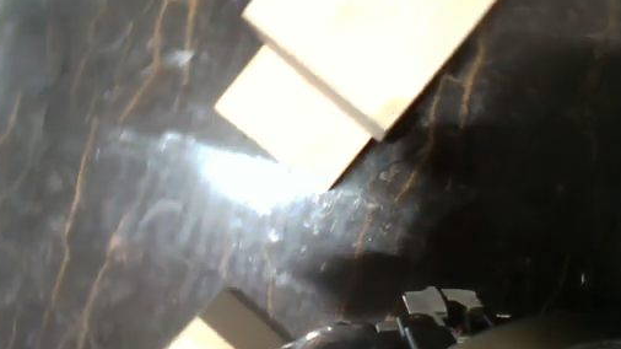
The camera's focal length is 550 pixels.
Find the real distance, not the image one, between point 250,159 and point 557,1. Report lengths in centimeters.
17.9 centimeters
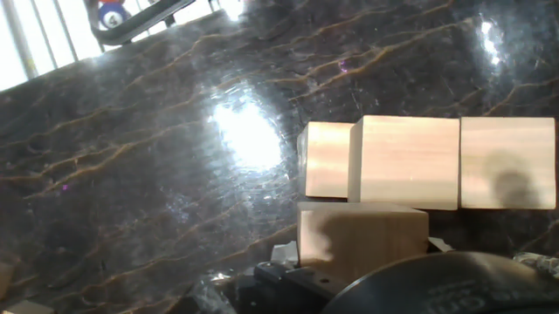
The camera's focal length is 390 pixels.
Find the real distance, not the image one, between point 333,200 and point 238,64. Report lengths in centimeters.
15.4 centimeters
